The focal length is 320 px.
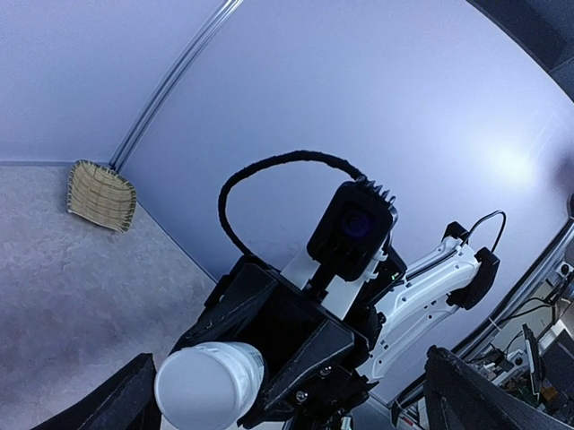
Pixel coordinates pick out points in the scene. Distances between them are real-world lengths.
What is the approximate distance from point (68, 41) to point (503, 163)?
0.946 metres

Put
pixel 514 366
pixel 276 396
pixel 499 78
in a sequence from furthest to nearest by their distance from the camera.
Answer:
pixel 514 366 → pixel 499 78 → pixel 276 396

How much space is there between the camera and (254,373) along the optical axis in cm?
10.6

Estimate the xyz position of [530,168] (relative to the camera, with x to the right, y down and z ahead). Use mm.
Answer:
(574, -111, 593)

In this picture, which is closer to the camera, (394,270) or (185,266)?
(394,270)

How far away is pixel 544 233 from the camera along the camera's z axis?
1.957ft

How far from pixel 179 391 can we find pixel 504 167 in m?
0.767

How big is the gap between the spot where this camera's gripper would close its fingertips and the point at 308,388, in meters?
0.078

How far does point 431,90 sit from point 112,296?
29.89 inches

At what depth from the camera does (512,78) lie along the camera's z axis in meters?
0.577

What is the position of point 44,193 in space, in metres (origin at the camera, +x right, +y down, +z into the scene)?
(-0.472, -0.044, 0.488)

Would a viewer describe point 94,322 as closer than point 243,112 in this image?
Yes

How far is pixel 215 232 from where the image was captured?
2.568 feet

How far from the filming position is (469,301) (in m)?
0.407

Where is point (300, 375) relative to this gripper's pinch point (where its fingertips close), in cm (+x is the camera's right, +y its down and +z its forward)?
(0.4, 1.7, 2.9)

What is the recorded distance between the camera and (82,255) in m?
0.462

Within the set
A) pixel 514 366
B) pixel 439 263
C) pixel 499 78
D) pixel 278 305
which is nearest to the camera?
pixel 278 305

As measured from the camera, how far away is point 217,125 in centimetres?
75.4

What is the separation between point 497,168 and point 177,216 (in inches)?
31.65

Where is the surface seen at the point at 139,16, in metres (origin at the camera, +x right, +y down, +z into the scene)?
(-0.313, -0.420, 0.526)

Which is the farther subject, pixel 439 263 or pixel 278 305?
pixel 439 263

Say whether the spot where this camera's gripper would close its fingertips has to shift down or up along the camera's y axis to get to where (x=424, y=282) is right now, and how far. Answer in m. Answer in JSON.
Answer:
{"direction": "down", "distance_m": 0.027}

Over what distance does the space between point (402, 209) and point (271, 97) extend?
398 millimetres

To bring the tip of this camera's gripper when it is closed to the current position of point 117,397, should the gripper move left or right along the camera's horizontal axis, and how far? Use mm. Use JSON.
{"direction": "left", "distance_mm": 47}

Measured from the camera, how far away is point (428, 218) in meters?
0.664

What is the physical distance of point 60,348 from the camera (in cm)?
30.5

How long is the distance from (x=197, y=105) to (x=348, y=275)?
28.37 inches
